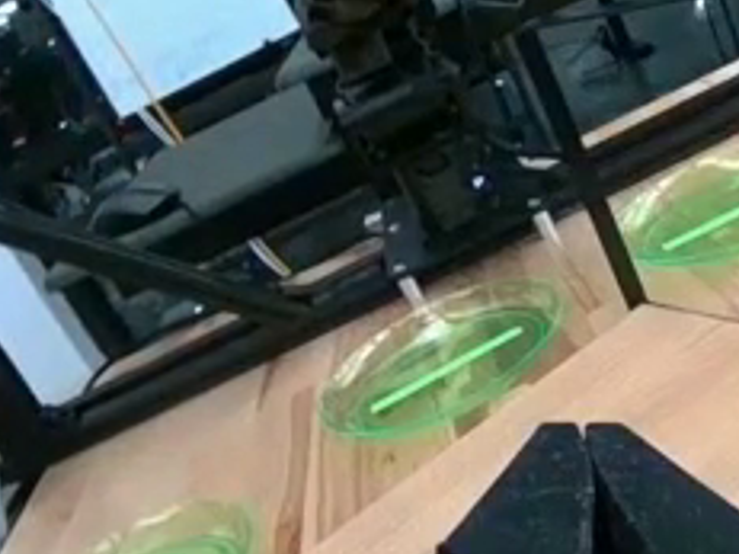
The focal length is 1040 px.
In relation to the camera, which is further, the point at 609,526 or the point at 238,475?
the point at 238,475

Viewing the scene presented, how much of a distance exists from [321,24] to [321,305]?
0.725 ft

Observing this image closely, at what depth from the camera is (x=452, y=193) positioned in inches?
29.45

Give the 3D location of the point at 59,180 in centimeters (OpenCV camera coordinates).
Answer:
(-101.4, -31.7, 357.3)

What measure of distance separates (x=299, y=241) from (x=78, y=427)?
37.0 centimetres

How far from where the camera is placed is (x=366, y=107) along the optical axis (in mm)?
712

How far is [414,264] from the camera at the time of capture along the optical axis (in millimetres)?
750

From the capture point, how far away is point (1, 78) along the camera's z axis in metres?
3.49

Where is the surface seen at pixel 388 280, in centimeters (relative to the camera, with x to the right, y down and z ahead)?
(1.7, 0.3, 77.3)

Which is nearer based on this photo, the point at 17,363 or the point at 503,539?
the point at 503,539

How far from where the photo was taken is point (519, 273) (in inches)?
27.22

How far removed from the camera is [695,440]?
345 millimetres

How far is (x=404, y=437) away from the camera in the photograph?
562 mm

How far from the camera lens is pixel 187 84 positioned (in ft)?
11.17

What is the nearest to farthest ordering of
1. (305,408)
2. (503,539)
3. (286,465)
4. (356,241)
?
(503,539) → (286,465) → (305,408) → (356,241)

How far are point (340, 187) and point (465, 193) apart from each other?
0.40m

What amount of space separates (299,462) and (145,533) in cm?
9.6

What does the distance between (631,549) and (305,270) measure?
85.7 centimetres

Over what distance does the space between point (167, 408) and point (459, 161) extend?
285mm

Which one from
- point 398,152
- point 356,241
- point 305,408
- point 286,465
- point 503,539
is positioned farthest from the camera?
point 356,241

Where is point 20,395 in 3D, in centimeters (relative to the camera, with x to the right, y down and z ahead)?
(-25.4, 8.8, 79.7)

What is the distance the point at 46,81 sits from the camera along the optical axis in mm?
3474

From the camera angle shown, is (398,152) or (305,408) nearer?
(305,408)
